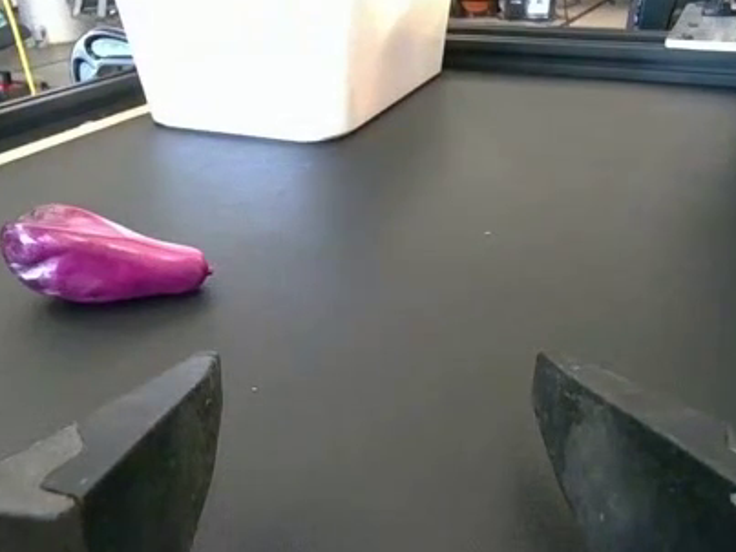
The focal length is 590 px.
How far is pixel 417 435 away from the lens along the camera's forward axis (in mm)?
149

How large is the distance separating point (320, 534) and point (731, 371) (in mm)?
122

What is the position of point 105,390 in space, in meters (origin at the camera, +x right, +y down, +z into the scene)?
(-0.075, 0.033, 0.164)

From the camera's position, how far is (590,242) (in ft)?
0.773

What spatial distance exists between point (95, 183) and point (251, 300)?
0.511 feet

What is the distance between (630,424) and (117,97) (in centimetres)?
46.8

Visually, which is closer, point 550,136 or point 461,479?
point 461,479

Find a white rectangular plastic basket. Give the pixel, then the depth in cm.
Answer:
(282, 33), 30.4 cm

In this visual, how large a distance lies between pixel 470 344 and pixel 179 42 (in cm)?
25.6

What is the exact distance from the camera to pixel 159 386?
0.291 feet

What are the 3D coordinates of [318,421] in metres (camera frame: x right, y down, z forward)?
(-0.013, 0.038, 0.153)

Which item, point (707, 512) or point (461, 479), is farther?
point (461, 479)

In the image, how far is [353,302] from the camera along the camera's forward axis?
20.1 cm

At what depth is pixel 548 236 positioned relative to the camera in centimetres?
23.9

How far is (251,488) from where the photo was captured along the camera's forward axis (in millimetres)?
135

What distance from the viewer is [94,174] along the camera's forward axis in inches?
12.52

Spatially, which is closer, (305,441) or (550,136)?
(305,441)

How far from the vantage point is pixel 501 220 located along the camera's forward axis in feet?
0.832
